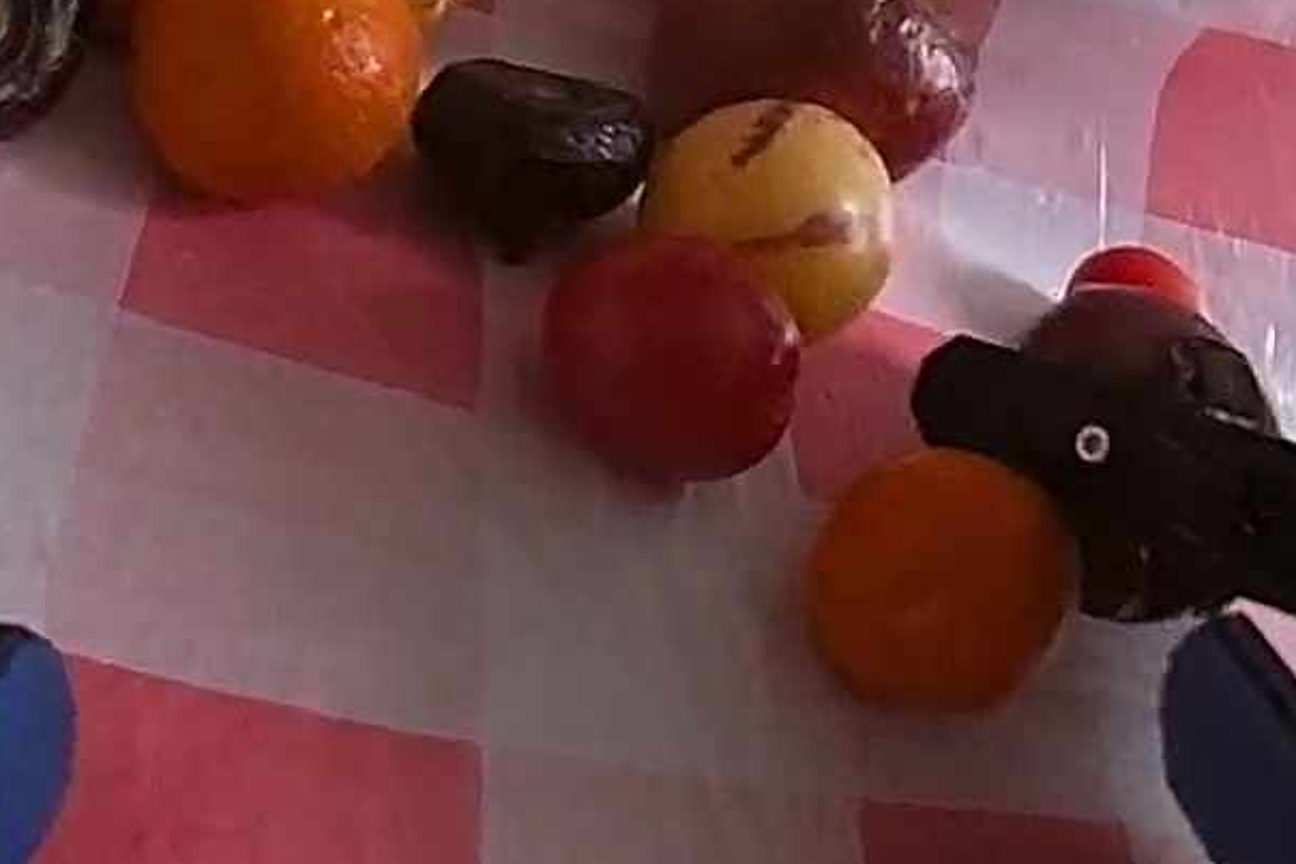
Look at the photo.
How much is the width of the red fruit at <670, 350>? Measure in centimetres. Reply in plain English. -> The physical width of the red fruit at <670, 350> comes out to 3.8 cm.
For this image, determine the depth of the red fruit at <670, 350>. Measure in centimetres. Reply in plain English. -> The red fruit at <670, 350> has a depth from the camera of 19.0 cm.
